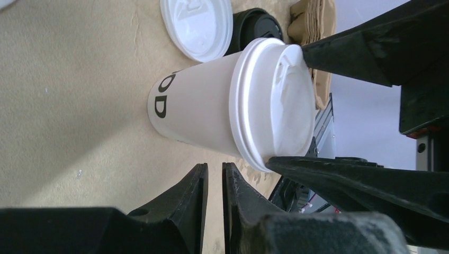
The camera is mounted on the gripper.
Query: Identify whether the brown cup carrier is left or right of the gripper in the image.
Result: right
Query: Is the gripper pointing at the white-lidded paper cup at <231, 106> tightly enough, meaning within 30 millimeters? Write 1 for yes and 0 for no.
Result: 0
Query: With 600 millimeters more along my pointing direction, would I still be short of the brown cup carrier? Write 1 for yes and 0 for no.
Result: 0
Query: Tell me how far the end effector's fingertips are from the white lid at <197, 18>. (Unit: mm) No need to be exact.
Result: 164 millimeters
